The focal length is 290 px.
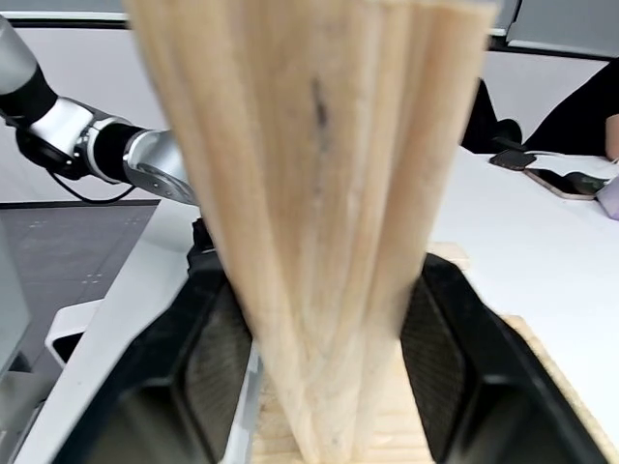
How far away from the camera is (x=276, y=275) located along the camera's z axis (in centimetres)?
6.3

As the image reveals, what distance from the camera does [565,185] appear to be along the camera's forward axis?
52.8 centimetres

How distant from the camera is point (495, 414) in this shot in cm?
5.3

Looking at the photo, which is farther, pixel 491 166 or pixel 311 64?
pixel 491 166

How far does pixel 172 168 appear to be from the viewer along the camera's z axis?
0.868 ft

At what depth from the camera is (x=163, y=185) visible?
27.3cm

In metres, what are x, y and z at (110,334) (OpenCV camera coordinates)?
(-0.184, 0.081, 0.267)

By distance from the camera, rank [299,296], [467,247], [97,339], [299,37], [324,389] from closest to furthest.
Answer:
[299,37]
[299,296]
[324,389]
[97,339]
[467,247]

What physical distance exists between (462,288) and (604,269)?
0.42 m

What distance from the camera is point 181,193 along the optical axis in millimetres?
274

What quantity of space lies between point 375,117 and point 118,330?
31.0cm

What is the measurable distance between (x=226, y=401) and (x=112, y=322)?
275 millimetres

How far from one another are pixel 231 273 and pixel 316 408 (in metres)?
0.06

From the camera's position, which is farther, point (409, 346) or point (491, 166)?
point (491, 166)

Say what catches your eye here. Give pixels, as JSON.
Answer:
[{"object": "leg", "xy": [319, 193]}]

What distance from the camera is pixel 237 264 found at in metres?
0.06

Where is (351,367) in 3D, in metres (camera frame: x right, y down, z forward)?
(0.011, 0.034, 0.082)

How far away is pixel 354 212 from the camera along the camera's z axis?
0.06 meters
